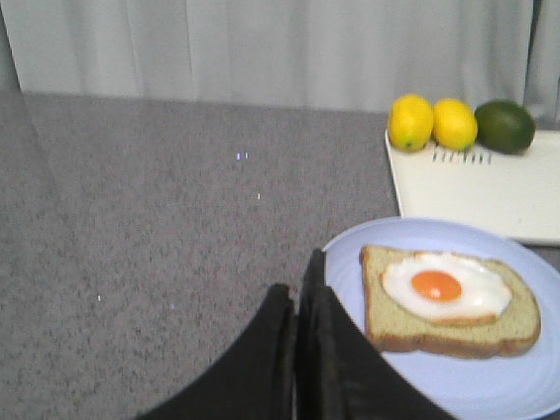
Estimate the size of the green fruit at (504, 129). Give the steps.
Real size ≈ 7.0 cm
Edge pixels: (504, 100), (504, 152)
Apparent size = 152 − 100 = 52 px
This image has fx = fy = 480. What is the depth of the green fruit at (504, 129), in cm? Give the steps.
Distance = focal length × real size ÷ apparent size = 480 × 7.0 ÷ 52 = 64.6 cm
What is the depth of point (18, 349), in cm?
38.3
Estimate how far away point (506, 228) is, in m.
0.53
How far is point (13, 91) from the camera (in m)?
0.81
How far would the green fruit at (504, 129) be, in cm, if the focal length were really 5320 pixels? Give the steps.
Distance = focal length × real size ÷ apparent size = 5320 × 7.0 ÷ 52 = 716.2 cm
